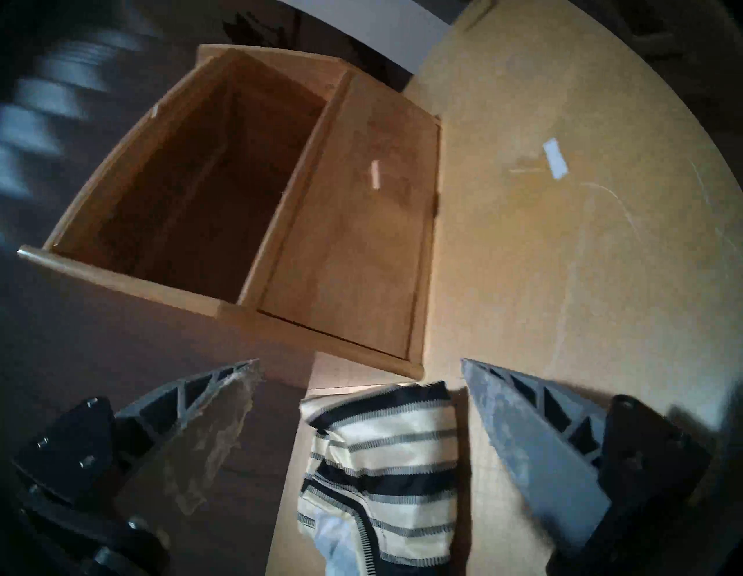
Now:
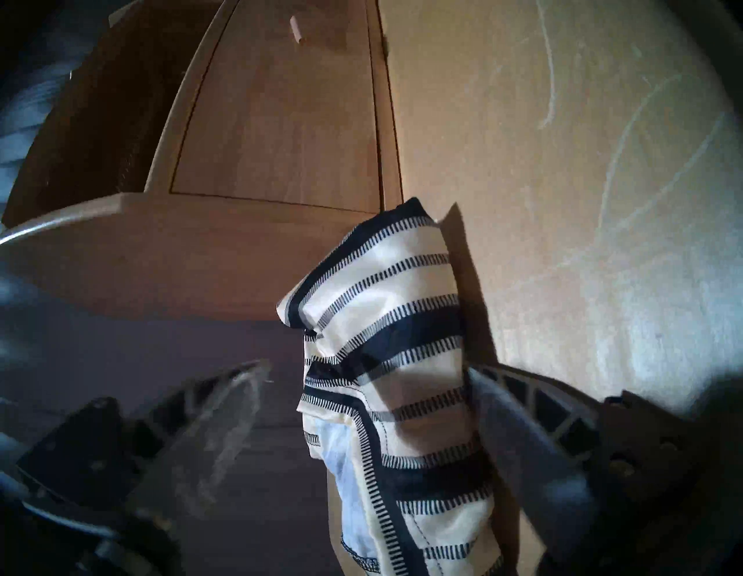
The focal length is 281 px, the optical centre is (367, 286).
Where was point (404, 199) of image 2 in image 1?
[425, 349]
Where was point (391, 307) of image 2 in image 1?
[416, 463]
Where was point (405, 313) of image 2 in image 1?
[426, 470]
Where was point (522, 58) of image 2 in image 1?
[541, 322]
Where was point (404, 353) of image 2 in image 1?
[418, 497]
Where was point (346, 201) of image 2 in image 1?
[384, 344]
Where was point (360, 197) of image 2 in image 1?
[394, 342]
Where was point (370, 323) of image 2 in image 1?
[395, 465]
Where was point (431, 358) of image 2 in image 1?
[434, 502]
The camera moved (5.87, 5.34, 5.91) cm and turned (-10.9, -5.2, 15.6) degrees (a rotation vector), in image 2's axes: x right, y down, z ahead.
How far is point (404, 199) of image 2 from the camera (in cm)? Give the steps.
Match in image 1: (425, 349)
Lens distortion: small
Without the rotation = (425, 349) rotated by (10.9, 5.2, -15.6) degrees = (458, 275)
Parallax in y = 275 - 199 = 76 px
Pixels from centre = 275 - 286 = -11 px
Depth = (focal length * move down - pixels from centre * move ahead) / parallax = (281 * 5.34 - (-11) * 5.91) / 76 = (1500.54 - (-65.01)) / 76 = 1565.55 / 76 = 20.6 cm
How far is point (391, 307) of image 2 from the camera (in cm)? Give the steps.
Match in image 1: (416, 463)
Lens distortion: too large to triangulate
Depth ~ 11.9 cm
